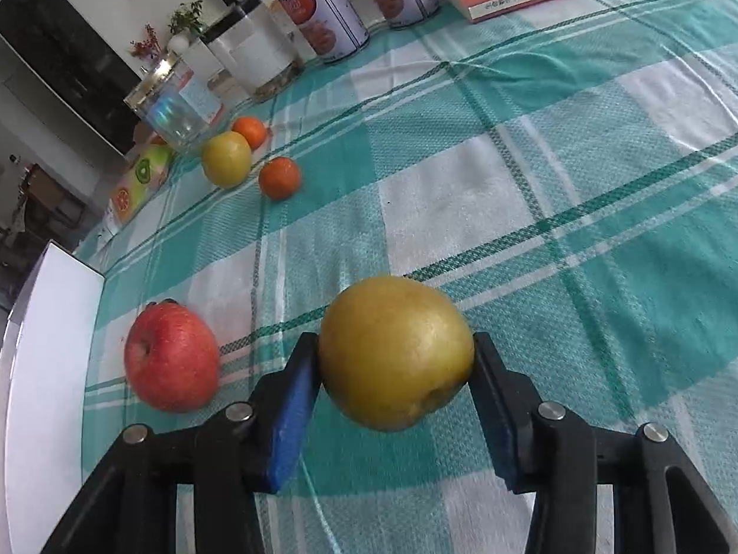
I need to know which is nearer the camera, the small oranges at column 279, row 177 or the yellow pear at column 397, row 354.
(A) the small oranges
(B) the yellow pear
(B)
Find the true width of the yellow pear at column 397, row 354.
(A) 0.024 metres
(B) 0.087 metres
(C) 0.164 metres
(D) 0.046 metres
(D)
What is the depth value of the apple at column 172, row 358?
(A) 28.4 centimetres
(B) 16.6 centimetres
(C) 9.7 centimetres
(B)
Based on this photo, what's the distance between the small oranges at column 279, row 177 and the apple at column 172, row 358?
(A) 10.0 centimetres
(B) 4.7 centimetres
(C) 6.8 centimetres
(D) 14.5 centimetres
(D)
